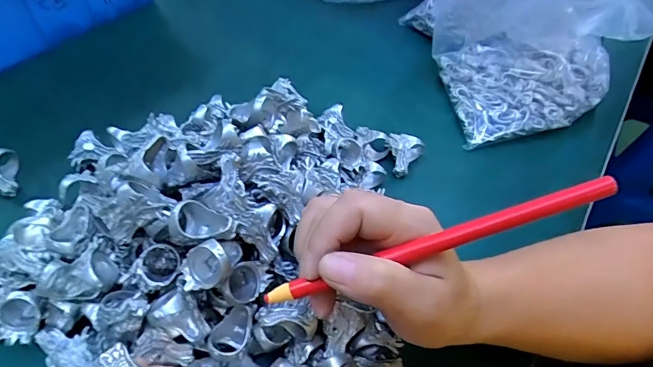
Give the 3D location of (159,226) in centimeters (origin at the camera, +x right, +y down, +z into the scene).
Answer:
(-10.1, 2.6, 26.4)

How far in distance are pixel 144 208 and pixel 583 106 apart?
39.4cm

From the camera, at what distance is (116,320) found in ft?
0.82

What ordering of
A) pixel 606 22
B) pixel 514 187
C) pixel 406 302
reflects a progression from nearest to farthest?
pixel 406 302 → pixel 606 22 → pixel 514 187

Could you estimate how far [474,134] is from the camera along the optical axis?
1.350 feet

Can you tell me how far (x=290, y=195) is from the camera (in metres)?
0.28

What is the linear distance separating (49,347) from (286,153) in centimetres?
19.9

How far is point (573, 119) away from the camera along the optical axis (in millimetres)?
415

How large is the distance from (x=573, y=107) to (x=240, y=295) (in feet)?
1.14

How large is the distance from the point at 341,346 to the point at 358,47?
0.34m

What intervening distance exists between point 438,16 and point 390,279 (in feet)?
1.23

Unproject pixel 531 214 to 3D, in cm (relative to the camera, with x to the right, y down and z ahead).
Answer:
(9.4, 1.4, 20.1)

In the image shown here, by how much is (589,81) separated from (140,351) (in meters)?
0.45

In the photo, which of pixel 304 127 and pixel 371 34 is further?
pixel 371 34

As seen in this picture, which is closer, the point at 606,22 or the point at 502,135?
the point at 606,22

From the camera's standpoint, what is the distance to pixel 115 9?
505 mm

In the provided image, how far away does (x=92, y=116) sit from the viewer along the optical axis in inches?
17.42

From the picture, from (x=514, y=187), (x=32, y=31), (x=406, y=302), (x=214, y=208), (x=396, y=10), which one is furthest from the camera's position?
(x=396, y=10)

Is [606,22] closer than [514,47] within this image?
Yes

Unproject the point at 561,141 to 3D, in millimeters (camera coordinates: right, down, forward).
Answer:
(223, -39, 415)

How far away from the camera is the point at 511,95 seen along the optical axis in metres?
0.41

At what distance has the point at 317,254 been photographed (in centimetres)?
20.5

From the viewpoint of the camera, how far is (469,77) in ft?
1.43
